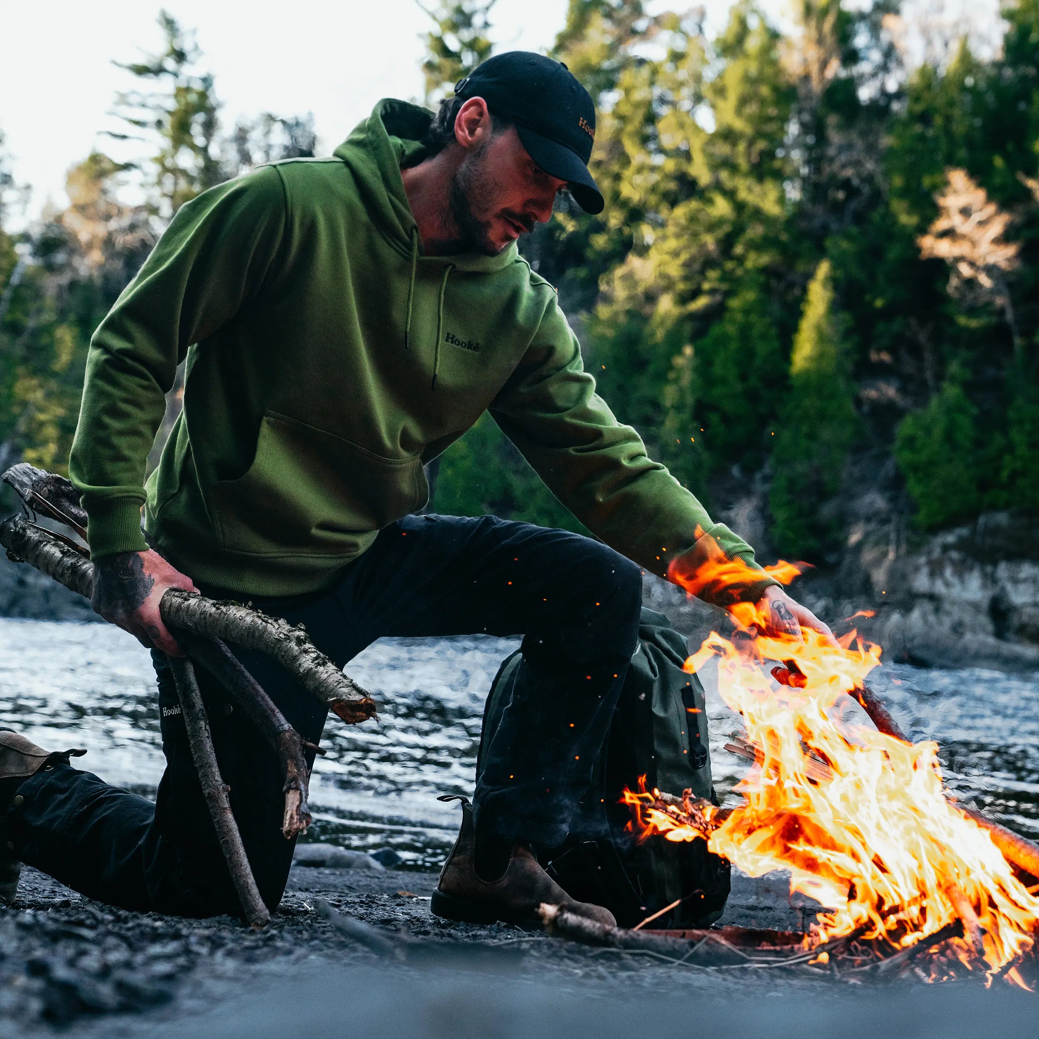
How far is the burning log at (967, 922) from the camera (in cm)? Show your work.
Opposite edges: (949, 883), (984, 953)
True size: about 17.6 cm
Apparent size = sqrt((984 - 949)^2 + (953 - 883)^2) = 78 px
Focal length: about 1040 px
Depth = focal length * true size / apparent size = 1040 * 17.6 / 78 = 234.7 cm
